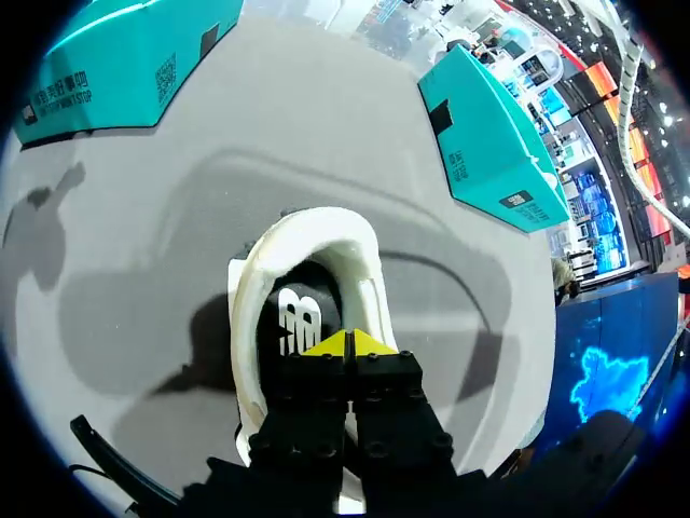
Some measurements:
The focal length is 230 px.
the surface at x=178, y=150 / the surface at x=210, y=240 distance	10.0 cm
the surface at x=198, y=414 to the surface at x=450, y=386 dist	28.3 cm
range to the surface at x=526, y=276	41.5 cm
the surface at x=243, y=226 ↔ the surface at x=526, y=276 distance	56.1 cm
